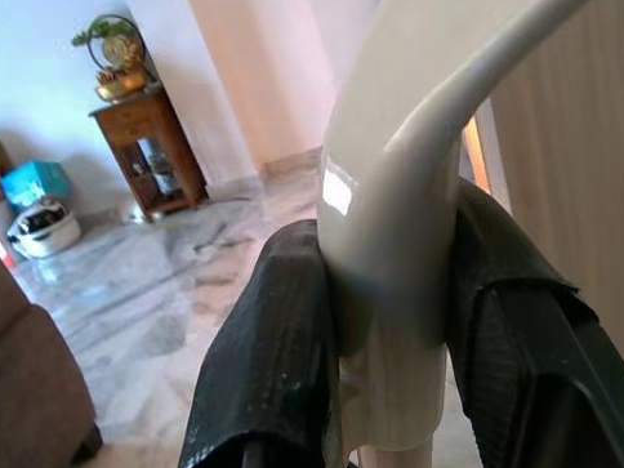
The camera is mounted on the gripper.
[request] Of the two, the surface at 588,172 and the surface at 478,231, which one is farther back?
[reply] The surface at 588,172
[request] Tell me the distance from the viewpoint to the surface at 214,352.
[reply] About 6.5 cm
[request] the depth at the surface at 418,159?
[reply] About 6.2 cm
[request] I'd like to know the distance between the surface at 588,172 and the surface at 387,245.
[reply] About 87.5 cm
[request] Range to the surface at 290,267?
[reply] About 7.1 cm
